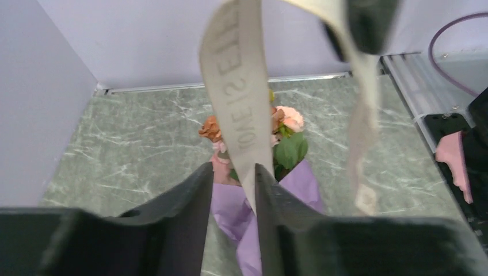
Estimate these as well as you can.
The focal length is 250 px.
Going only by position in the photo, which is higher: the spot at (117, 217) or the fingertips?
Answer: the fingertips
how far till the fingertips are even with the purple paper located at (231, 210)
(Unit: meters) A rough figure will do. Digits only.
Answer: 0.07
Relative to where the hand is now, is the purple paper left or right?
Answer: left
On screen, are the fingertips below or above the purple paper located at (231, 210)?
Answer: above
